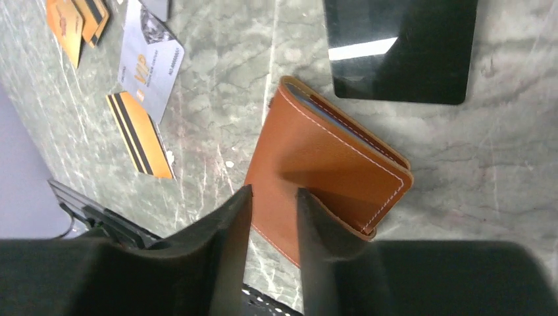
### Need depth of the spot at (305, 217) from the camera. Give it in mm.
Maybe 102 millimeters.

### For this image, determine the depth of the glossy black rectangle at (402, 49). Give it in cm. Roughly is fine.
The glossy black rectangle at (402, 49) sits about 11 centimeters away.

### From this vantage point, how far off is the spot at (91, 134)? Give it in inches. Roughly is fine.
It's about 14 inches away.

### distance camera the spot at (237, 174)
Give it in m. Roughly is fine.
Roughly 0.21 meters from the viewpoint.

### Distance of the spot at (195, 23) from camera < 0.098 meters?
no

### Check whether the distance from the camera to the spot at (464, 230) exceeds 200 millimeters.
no

